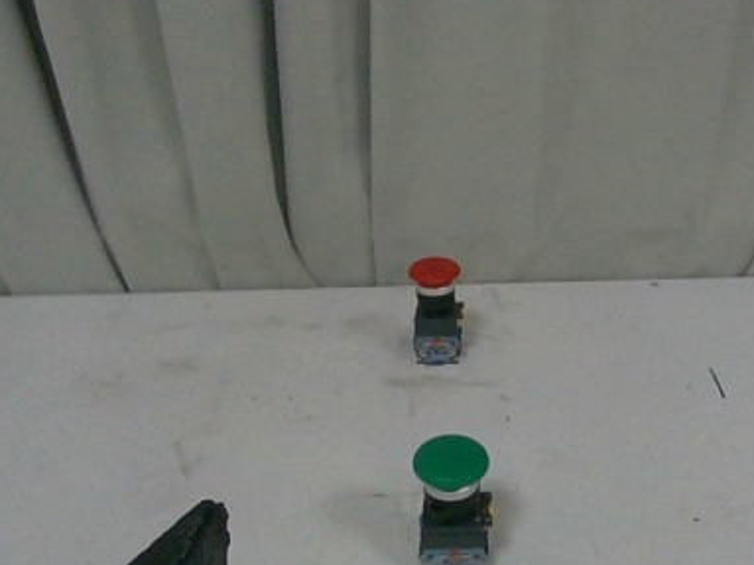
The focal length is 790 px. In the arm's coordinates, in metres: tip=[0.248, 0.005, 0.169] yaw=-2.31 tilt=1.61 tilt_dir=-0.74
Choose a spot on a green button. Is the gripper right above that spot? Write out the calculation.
Green button: at (449, 461)
Going straight down, the gripper lands: below the image
Error right in the image: about -0.016 m
Error up in the image: about 0.232 m
Image right, in the arm's axes = (cos(yaw), sin(yaw)) = (cos(-2.31), sin(-2.31)) = (-0.674, -0.739)
Image up, in the arm's axes = (-sin(yaw), cos(yaw)) = (0.739, -0.674)
Move = error right * image right + error up * image up = -0.016 * (-0.674, -0.739) + 0.232 * (0.739, -0.674) = (0.182, -0.145) m
New position = tip + move = (0.248, 0.005) + (0.182, -0.145) = (0.430, -0.140) m
Length of the move = sqrt(0.182^2 + (-0.145)^2) = 0.233 m
Lined up (within 0.02 m)? 0.233 >= 0.02, so no
